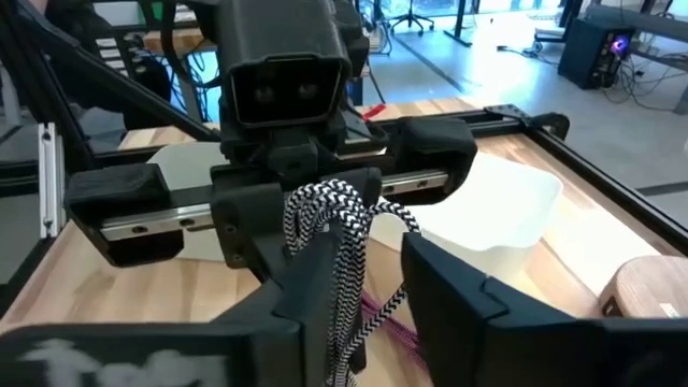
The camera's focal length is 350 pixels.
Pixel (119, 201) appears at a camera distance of 13 cm.
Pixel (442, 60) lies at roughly 363 cm from the camera.
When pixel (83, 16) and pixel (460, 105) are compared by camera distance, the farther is pixel (83, 16).
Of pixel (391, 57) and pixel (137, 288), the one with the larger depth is pixel (391, 57).
